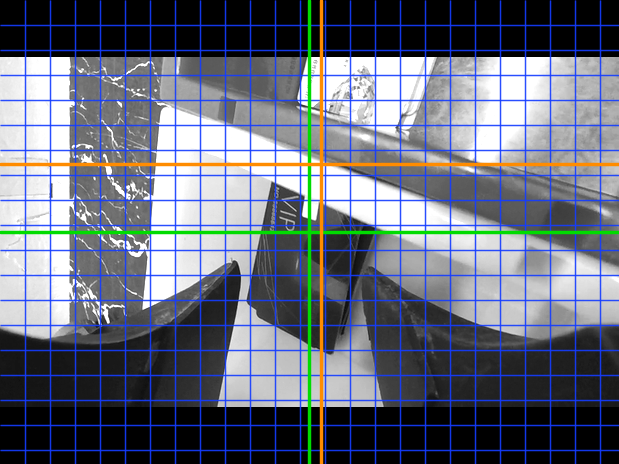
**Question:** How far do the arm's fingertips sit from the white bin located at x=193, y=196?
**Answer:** ~0.058 meters

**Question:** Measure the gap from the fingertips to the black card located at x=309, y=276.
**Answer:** ~0.018 meters

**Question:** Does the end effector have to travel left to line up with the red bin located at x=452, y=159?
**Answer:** no

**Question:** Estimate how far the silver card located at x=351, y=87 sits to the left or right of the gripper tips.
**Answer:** 0.024 meters to the right

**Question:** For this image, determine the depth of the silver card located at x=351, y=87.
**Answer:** ~0.141 meters

